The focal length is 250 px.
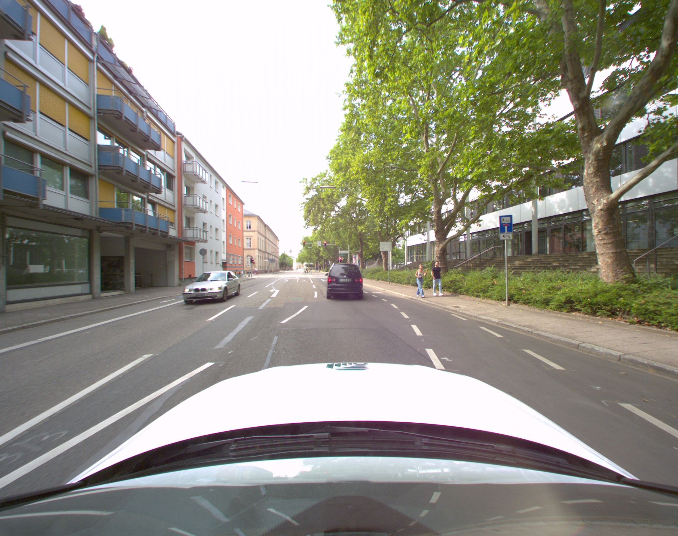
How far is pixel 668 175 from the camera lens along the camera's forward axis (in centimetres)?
1418

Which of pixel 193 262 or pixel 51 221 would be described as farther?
pixel 193 262

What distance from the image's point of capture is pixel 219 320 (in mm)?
7392

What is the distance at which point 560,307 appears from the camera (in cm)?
743

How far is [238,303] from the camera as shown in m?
11.0

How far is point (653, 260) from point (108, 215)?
25.2 m

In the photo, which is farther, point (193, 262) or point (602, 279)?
point (193, 262)

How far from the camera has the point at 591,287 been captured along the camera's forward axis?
271 inches

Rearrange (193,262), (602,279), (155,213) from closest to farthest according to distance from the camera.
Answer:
1. (602,279)
2. (155,213)
3. (193,262)

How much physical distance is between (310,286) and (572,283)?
16.0 m

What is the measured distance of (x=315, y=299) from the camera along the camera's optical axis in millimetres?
11848

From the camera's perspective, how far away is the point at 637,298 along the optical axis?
5.95 m

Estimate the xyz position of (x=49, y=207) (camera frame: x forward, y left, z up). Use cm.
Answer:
(916, 1062, 209)

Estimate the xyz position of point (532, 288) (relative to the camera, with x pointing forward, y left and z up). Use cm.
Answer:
(919, -682, -78)

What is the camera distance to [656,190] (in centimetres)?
1464

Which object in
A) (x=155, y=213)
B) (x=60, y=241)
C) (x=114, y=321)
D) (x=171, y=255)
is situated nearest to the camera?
(x=114, y=321)

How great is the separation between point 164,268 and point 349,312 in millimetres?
18534

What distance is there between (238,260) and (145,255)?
64.9 ft

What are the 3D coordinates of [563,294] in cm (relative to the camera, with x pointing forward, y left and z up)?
(730, -632, -80)

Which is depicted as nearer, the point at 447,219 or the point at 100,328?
the point at 100,328

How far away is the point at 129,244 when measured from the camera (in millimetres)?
14909

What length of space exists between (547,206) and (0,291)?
104 feet

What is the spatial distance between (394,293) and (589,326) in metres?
9.66
